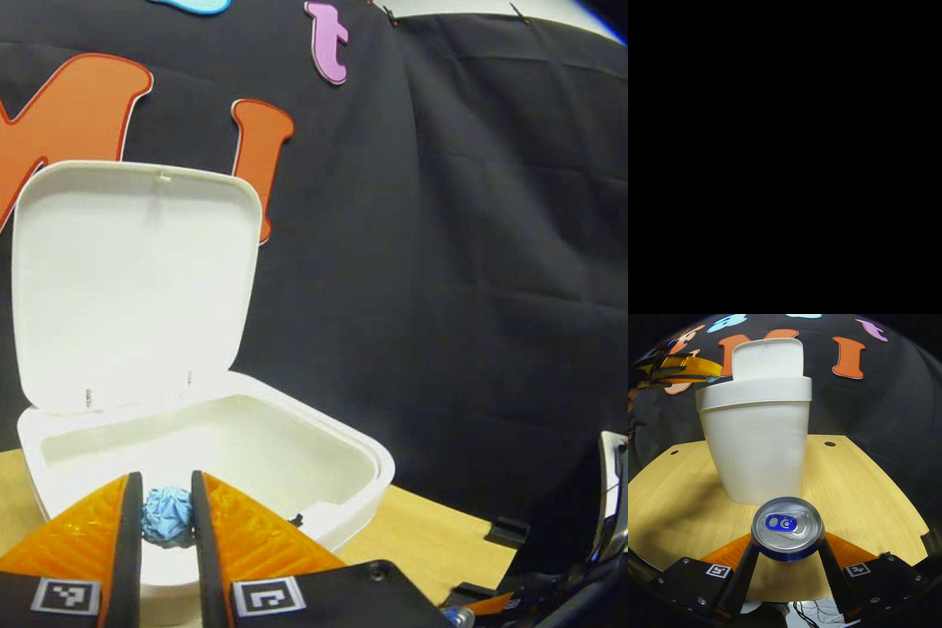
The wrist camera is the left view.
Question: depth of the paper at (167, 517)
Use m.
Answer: 0.099 metres.

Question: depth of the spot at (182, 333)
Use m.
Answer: 0.277 metres.

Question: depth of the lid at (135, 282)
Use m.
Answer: 0.231 metres.

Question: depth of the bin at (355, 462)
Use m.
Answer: 0.243 metres.

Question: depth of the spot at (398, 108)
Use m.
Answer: 0.762 metres.

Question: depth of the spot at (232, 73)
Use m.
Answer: 0.480 metres.

